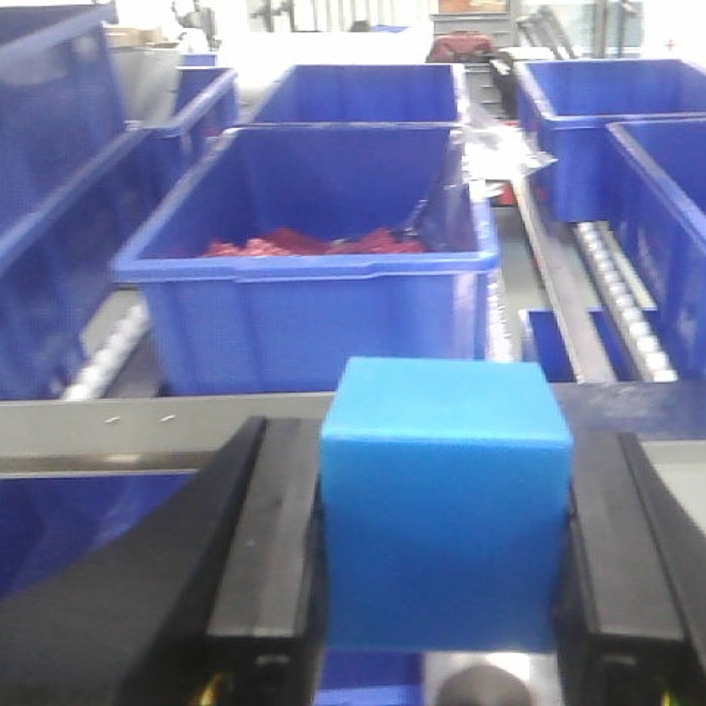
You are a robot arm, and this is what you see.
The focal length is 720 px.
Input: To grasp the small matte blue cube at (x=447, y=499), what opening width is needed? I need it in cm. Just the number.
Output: 3.3
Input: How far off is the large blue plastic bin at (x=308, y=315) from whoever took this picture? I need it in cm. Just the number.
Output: 68.4
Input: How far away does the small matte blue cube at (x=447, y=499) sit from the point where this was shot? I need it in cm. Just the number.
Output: 9.9
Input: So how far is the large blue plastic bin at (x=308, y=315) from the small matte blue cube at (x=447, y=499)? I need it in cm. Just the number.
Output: 59.6
